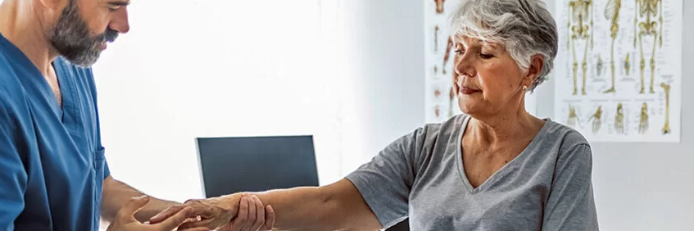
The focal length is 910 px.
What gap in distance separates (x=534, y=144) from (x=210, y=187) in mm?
1520

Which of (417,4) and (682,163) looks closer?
(682,163)

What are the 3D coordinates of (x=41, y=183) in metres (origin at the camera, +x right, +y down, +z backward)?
(-0.49, 0.11, -1.53)

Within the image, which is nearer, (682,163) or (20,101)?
(20,101)

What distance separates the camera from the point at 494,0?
1731 mm

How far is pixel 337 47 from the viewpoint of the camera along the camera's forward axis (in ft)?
12.9

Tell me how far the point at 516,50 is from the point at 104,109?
172 centimetres

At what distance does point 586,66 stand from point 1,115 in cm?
236

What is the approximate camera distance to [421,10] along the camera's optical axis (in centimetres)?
378

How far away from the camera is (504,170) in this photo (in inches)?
67.8

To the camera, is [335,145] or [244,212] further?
[335,145]

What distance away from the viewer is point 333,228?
6.22 ft

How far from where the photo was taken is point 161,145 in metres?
3.25

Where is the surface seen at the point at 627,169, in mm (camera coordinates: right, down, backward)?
(1029, 199, -3272)

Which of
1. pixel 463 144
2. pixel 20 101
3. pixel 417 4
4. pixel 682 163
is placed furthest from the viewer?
pixel 417 4

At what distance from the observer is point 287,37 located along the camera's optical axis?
375cm

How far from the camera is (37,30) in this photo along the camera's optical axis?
1.60 m

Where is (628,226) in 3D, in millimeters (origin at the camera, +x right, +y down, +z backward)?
(1035, 411, -3283)

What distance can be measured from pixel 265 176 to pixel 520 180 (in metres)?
1.56

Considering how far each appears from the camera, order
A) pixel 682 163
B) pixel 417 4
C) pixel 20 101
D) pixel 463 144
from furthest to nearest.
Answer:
pixel 417 4, pixel 682 163, pixel 463 144, pixel 20 101

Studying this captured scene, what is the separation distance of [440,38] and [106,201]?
205cm

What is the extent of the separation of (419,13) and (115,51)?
4.26 feet

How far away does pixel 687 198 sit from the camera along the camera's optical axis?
3136 mm
